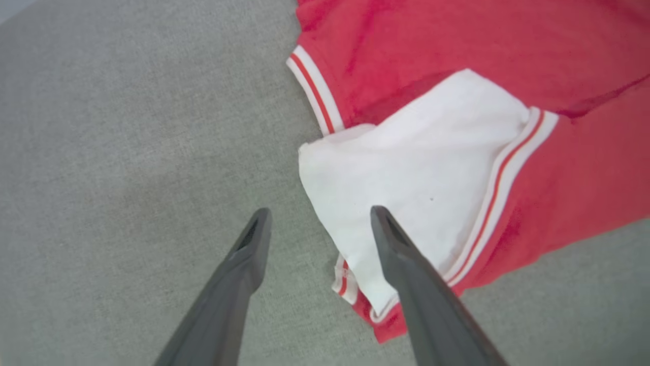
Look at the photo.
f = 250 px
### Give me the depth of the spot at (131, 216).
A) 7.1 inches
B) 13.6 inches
A) 7.1 inches

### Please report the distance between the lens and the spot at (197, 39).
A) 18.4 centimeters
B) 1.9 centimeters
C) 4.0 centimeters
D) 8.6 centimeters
A) 18.4 centimeters

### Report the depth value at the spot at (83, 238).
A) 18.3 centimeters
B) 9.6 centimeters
A) 18.3 centimeters

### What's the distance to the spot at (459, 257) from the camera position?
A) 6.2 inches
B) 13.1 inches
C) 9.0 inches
A) 6.2 inches

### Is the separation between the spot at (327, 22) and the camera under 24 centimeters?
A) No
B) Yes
B) Yes

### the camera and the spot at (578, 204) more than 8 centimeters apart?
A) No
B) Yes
B) Yes

